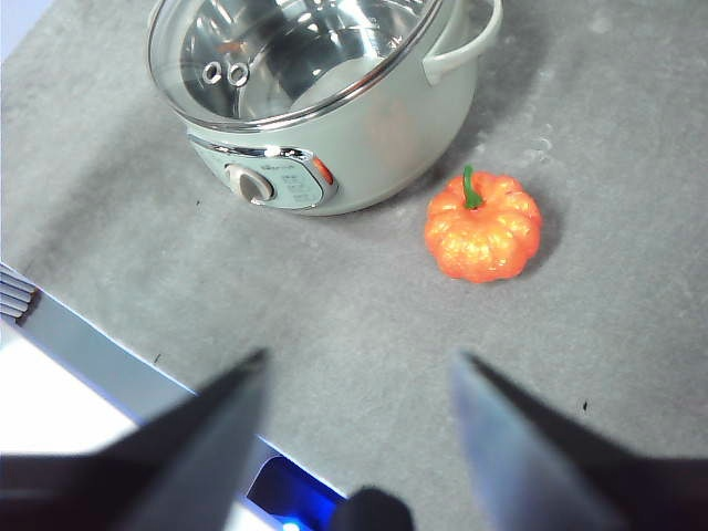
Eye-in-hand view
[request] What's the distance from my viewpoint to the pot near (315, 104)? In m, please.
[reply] about 0.314 meters
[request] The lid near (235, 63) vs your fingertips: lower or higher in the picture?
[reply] higher
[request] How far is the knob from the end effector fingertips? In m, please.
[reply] about 0.270 meters
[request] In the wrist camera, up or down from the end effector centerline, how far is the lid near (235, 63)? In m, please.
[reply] up: 0.078 meters
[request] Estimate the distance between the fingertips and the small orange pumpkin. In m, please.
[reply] about 0.228 meters
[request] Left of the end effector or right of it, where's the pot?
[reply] left
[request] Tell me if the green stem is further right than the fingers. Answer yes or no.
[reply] yes
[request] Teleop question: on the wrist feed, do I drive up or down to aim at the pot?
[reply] up
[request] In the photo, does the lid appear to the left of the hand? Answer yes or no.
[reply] yes
